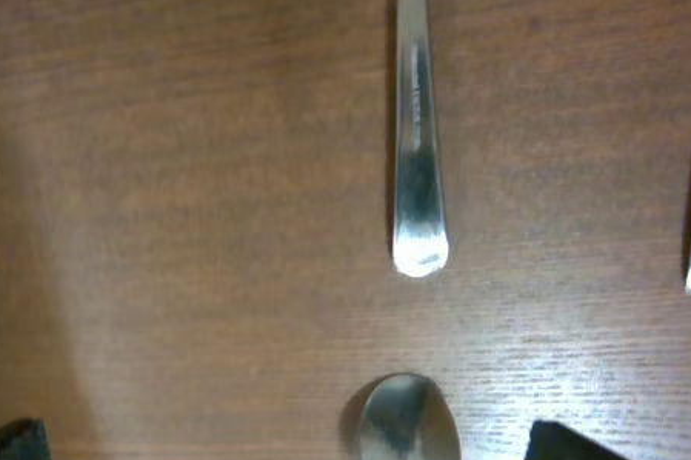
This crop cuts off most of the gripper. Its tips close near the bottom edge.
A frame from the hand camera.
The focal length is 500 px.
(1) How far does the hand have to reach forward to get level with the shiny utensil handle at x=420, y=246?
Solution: ~4 in
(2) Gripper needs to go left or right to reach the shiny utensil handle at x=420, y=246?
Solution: right
